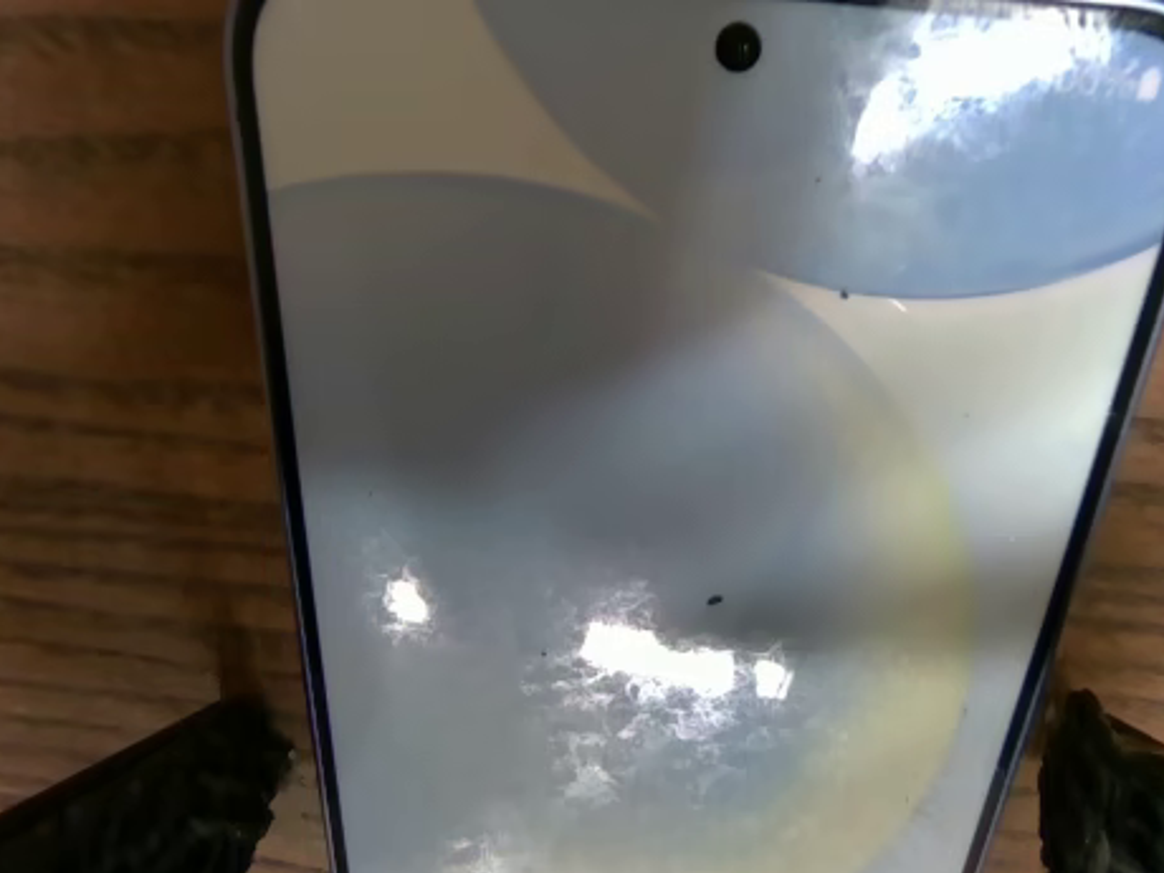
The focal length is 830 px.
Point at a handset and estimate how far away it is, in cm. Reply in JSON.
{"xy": [666, 456], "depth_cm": 7.4}
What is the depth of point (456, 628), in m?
0.08
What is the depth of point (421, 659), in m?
0.08
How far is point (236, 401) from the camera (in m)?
0.08
